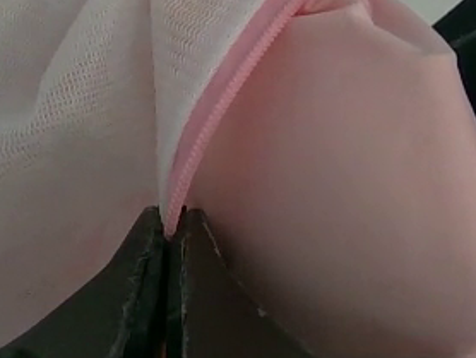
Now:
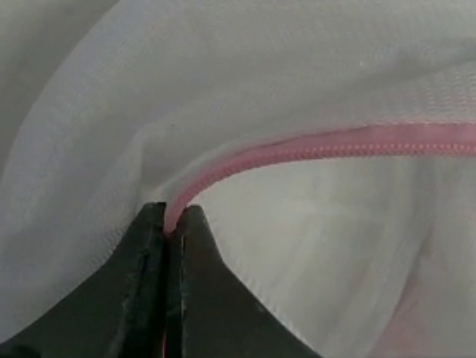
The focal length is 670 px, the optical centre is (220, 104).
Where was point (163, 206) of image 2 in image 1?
on the gripper
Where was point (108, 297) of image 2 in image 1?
on the gripper
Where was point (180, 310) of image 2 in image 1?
on the gripper
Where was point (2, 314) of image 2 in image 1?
out of view
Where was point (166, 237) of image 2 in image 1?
on the gripper
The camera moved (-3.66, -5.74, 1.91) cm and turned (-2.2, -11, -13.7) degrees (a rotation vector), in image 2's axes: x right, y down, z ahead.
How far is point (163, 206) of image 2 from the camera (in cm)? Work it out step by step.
Match in image 1: it moves with the camera, so can't triangulate
Depth: about 14.1 cm
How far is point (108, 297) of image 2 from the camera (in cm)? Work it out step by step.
Match in image 1: it moves with the camera, so can't triangulate
Depth: about 9.3 cm
